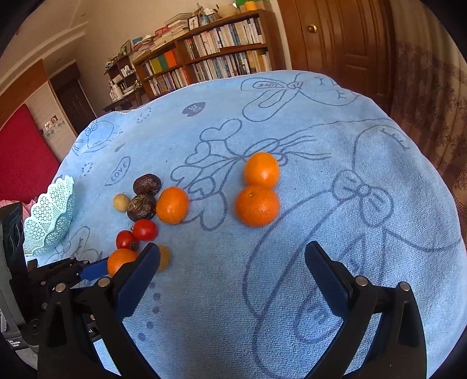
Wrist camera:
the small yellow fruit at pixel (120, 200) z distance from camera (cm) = 22
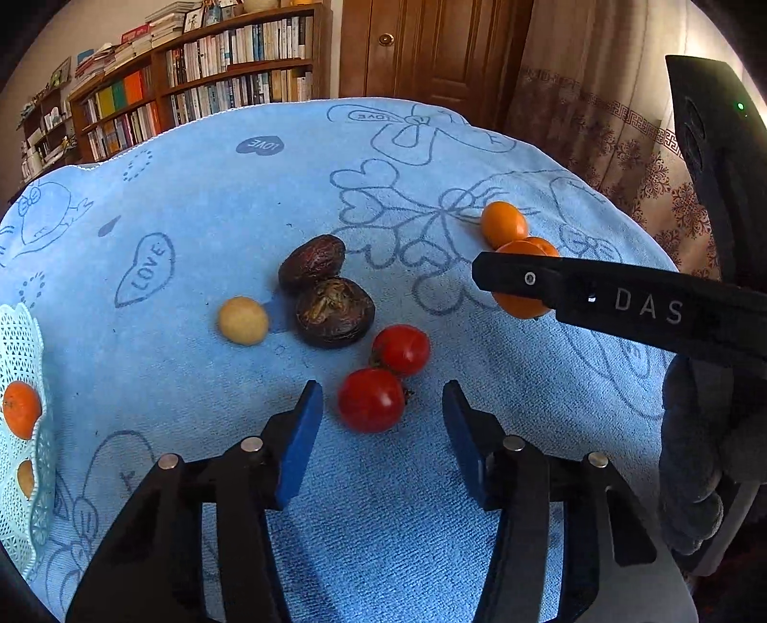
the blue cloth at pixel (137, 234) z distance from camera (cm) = 20
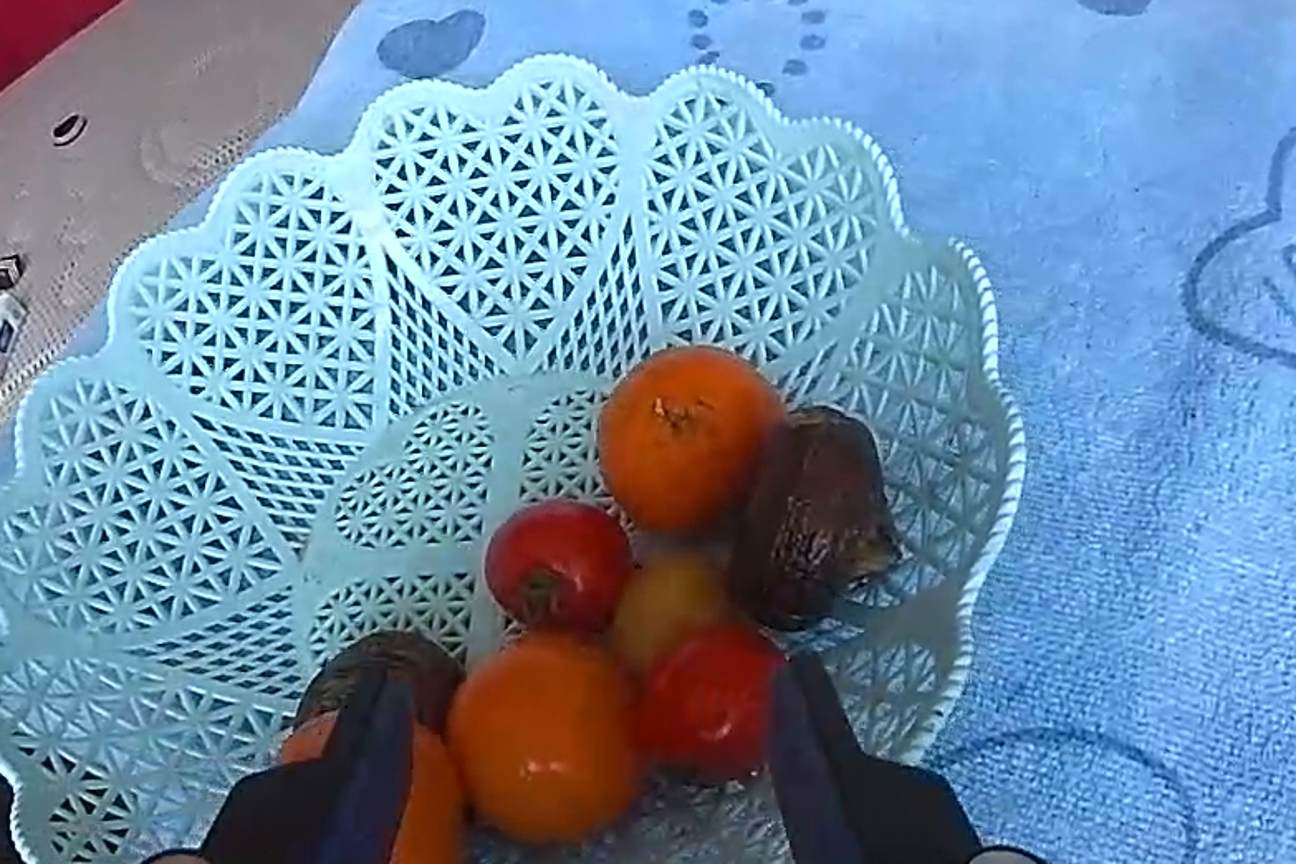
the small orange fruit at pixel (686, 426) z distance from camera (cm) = 20
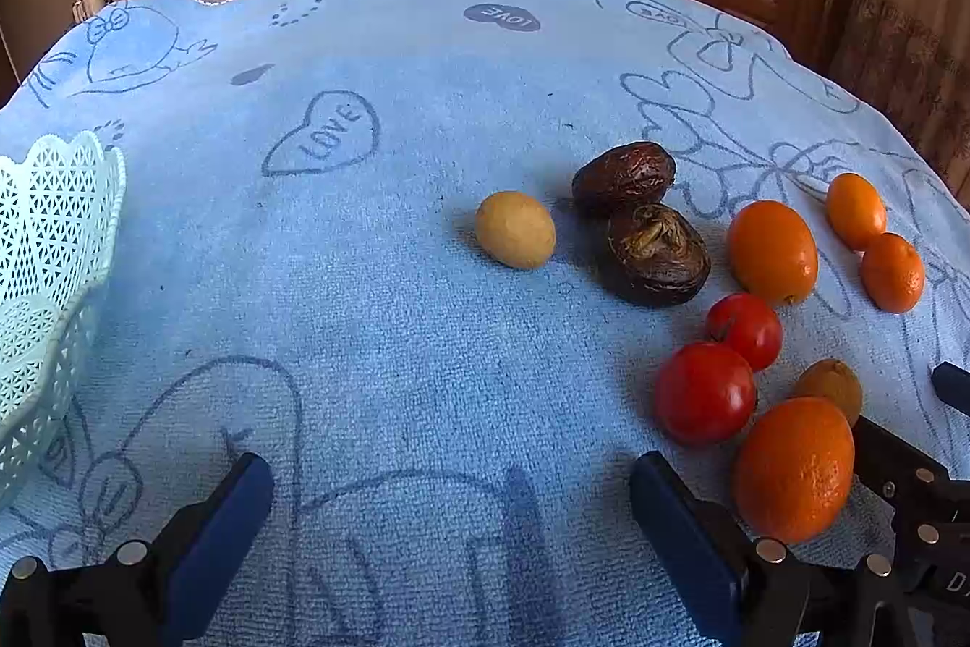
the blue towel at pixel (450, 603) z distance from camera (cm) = 9
